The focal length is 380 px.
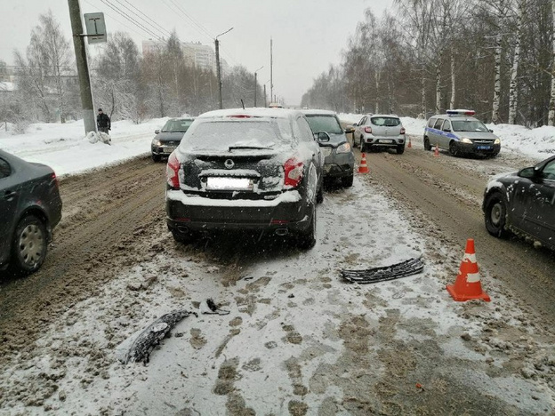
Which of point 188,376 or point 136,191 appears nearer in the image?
point 188,376

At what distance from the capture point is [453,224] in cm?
630

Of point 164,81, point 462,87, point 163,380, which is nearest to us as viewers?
point 163,380

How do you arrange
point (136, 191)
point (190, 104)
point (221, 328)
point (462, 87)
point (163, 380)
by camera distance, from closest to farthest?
point (163, 380) < point (221, 328) < point (136, 191) < point (462, 87) < point (190, 104)

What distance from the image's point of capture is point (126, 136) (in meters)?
27.4

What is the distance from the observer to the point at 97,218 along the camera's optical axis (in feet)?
22.1

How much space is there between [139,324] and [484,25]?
33.7 m

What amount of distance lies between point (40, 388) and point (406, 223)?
5308 mm

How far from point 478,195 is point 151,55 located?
67.0 metres

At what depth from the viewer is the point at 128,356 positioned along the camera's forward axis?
9.32ft

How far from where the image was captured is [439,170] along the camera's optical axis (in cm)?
1205

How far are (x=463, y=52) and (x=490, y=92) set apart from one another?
4.88m

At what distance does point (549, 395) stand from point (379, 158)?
42.0 ft

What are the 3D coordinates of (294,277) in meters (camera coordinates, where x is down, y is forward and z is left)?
(0.77, 4.24, -0.19)

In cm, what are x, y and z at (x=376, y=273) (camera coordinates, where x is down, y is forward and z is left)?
(73, 430, -111)

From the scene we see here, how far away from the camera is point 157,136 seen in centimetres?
1409

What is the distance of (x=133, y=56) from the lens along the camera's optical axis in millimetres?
58250

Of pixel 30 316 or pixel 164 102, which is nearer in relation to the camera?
pixel 30 316

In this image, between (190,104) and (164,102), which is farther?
(190,104)

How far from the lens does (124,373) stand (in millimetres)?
2666

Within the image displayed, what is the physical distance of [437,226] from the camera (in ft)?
20.3

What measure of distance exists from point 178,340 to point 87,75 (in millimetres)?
15498

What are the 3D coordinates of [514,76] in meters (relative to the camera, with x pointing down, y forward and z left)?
(-7.13, 20.91, -12.89)
